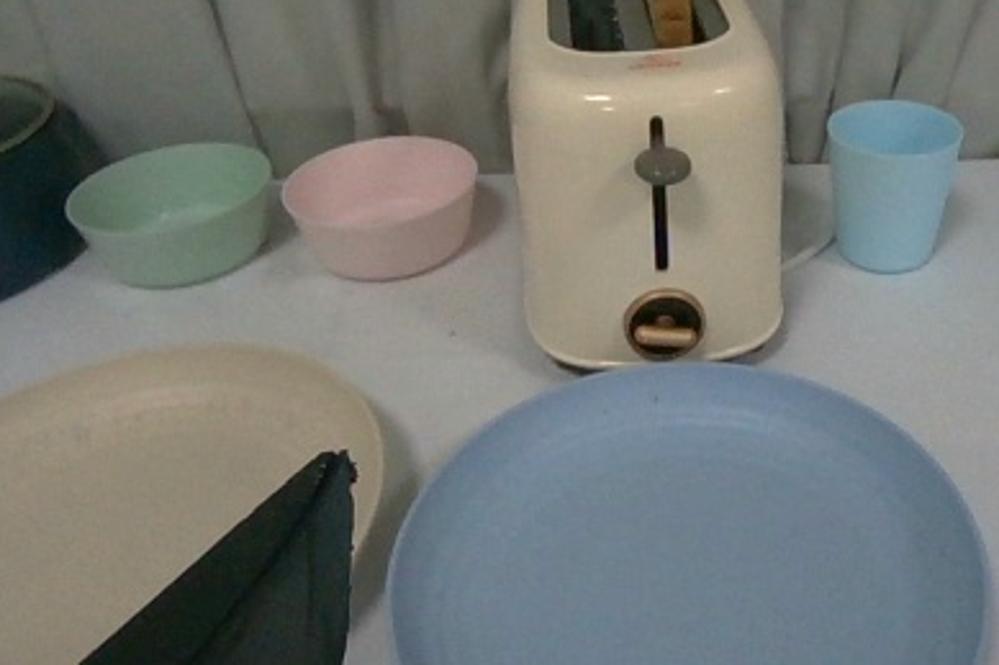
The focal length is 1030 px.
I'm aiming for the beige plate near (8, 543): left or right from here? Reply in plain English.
I'd say left.
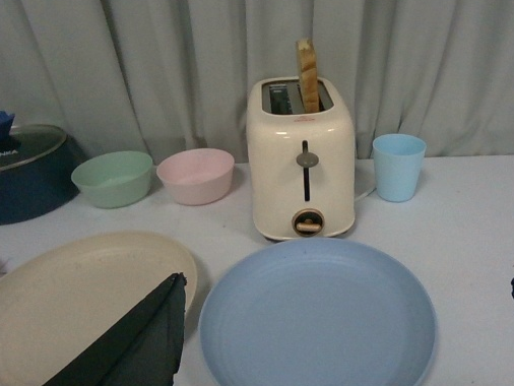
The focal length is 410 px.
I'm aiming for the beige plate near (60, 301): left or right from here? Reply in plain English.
I'd say left.
